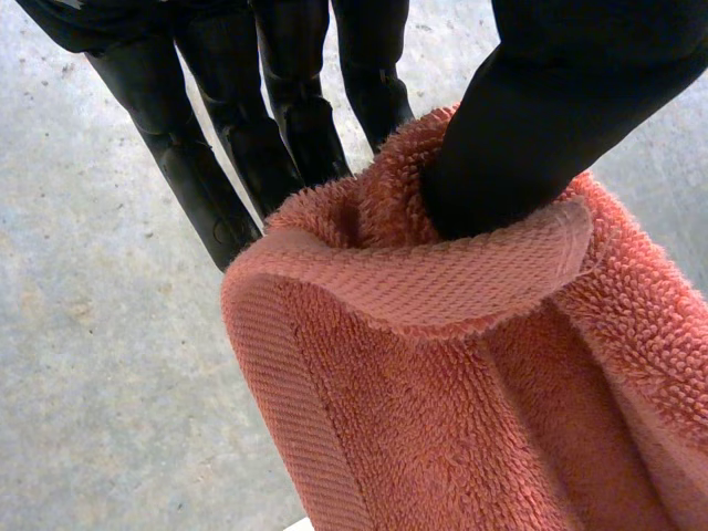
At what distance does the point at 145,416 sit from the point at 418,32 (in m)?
0.924

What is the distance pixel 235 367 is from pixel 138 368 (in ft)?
0.443

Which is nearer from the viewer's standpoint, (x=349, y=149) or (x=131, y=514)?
(x=131, y=514)

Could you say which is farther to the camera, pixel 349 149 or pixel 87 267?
pixel 349 149

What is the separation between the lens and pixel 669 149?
4.077 ft

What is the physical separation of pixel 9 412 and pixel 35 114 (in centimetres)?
41.9

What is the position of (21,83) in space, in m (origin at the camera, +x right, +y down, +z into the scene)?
(-0.489, -0.273, 0.632)

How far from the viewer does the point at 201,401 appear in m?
0.643

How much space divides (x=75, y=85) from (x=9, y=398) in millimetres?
462

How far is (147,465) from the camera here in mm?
600

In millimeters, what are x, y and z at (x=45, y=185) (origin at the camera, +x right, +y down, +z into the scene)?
(-444, -121, 618)

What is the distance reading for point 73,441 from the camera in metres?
0.572

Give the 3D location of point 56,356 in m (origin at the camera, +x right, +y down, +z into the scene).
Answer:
(-0.404, 0.119, 0.584)

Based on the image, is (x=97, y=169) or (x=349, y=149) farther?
(x=349, y=149)

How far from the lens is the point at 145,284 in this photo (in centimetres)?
64.4

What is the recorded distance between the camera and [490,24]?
1.055 metres

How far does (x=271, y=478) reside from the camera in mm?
659

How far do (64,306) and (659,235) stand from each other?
1343 millimetres

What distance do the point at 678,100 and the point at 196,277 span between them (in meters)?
1.484

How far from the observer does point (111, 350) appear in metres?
0.610

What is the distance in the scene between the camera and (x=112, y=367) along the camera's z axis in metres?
0.606
